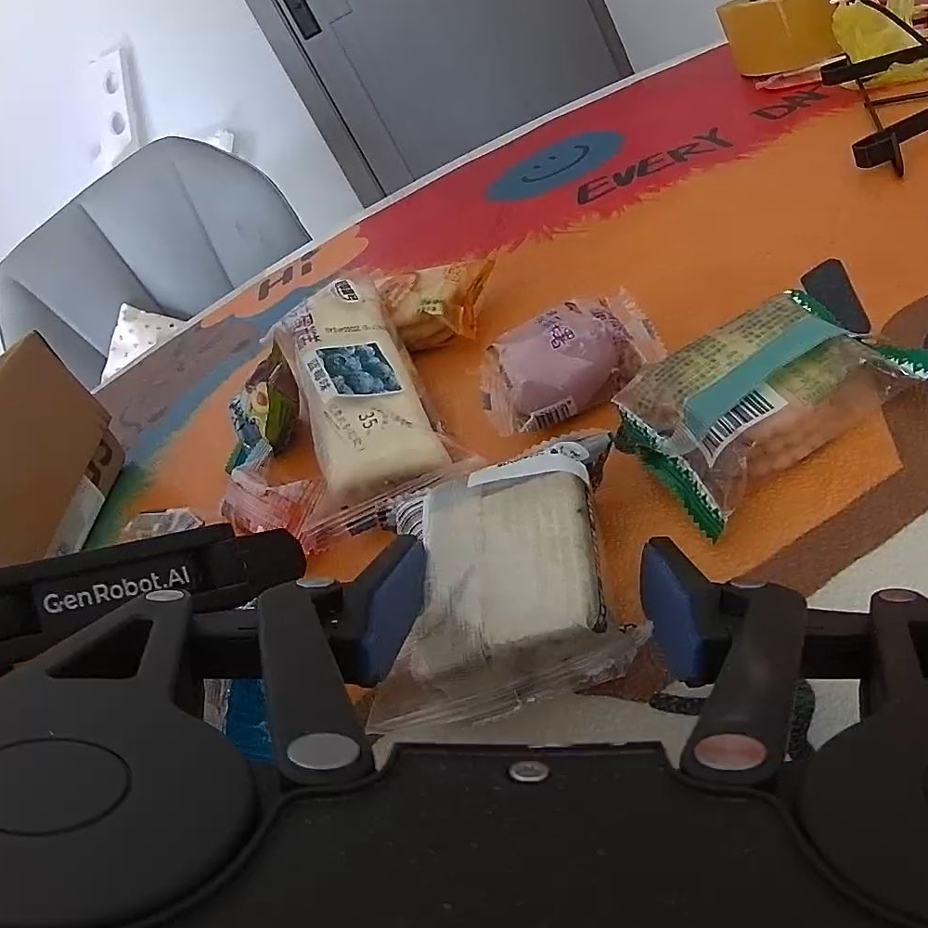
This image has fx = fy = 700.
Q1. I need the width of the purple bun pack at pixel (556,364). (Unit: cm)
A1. 3.7 cm

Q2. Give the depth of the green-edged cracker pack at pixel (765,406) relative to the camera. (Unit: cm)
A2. 16.4 cm

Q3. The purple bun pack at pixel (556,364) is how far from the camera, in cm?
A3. 21.3 cm

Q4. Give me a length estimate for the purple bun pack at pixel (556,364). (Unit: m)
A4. 0.060 m

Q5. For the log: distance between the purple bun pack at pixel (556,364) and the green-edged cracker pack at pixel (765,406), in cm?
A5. 7.0 cm

